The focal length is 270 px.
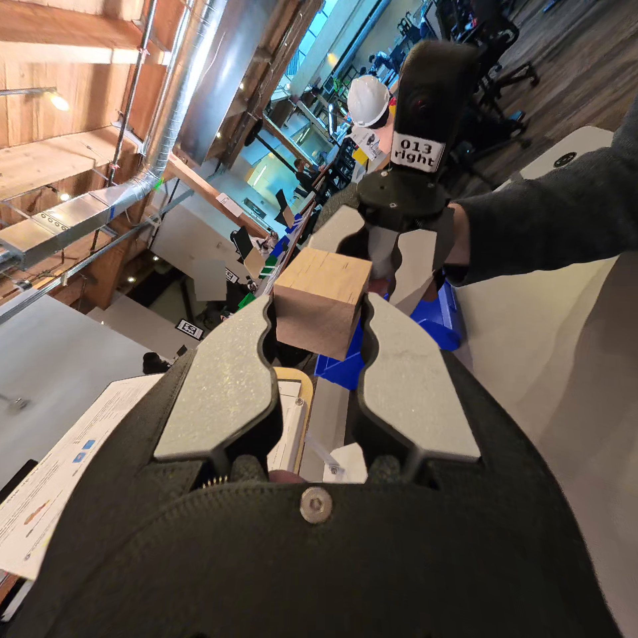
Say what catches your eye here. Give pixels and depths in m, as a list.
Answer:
- light wooden cube (319, 300): 0.118 m

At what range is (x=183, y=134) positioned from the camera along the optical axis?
4.111m

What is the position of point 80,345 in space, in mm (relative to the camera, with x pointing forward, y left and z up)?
(3841, 3422, -374)

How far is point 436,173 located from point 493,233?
0.353 ft

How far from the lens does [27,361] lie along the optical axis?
11.166ft

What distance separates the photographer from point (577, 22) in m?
2.403

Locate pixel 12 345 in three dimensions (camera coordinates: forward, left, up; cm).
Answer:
(337.9, 386.9, -33.3)

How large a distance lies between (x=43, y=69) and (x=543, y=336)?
4291 mm

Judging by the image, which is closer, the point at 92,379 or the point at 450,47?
the point at 450,47

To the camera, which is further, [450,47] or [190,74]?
[190,74]

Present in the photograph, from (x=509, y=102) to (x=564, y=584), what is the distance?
3706mm

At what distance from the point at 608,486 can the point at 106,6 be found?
15.254ft

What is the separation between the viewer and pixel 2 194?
2477 mm

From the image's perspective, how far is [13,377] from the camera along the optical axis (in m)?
3.258

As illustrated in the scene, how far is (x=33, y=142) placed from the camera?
2.854 m

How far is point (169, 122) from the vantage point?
11.117 ft

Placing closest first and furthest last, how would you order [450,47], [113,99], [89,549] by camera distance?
[89,549] → [450,47] → [113,99]

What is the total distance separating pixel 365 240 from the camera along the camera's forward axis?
0.698 ft
